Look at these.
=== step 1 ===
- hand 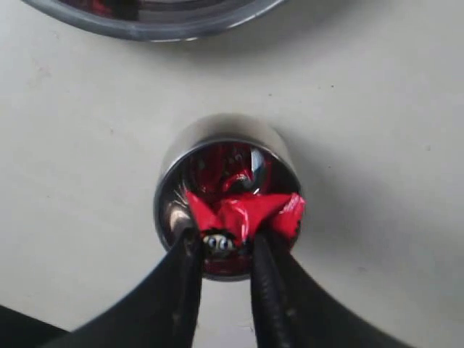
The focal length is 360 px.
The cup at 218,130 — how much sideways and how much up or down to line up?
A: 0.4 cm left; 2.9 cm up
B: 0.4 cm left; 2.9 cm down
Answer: A: 0.4 cm left; 2.9 cm up
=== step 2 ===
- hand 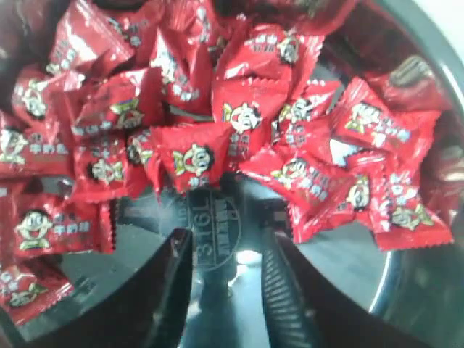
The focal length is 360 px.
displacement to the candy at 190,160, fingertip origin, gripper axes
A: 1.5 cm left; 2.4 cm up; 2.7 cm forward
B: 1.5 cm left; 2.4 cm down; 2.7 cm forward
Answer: A: 1.5 cm left; 2.4 cm up; 2.7 cm forward
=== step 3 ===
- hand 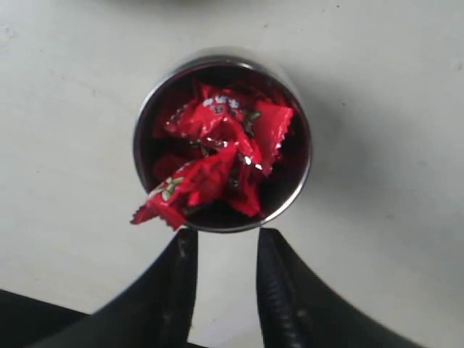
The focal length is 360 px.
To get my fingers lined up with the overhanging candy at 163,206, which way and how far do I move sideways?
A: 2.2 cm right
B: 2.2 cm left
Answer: B: 2.2 cm left
